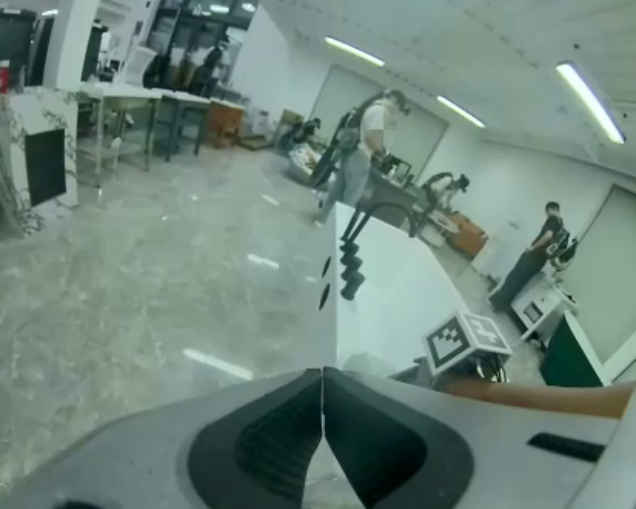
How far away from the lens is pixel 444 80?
348.7 centimetres

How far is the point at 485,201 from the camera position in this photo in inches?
172.63

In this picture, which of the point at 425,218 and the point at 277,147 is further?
the point at 277,147

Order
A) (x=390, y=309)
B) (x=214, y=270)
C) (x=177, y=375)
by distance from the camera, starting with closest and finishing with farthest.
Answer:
(x=177, y=375) < (x=214, y=270) < (x=390, y=309)

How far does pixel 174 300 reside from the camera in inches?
42.22

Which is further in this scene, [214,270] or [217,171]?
[217,171]

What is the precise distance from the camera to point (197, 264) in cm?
134.3

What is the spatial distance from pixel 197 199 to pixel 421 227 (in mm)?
3527

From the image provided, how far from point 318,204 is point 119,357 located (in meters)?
2.73

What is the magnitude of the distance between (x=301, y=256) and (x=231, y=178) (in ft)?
5.17

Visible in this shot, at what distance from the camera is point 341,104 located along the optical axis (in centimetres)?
448.6

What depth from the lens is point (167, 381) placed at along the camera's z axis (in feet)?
2.47

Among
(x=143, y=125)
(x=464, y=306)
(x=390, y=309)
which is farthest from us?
(x=143, y=125)

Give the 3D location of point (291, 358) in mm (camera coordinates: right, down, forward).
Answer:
(-130, 521, 1103)

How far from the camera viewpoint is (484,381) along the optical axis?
0.784ft

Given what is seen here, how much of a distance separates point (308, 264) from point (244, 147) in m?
3.50

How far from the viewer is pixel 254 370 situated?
96.9 cm

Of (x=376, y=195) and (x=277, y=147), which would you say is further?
(x=277, y=147)

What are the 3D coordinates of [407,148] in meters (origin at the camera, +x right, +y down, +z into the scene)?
(2.064, -2.440, 4.941)

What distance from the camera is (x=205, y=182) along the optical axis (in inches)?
91.21

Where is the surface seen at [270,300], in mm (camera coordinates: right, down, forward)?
(-287, 275, 1373)

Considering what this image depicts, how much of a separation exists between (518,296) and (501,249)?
1.24 metres

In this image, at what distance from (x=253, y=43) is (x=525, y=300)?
7.12m
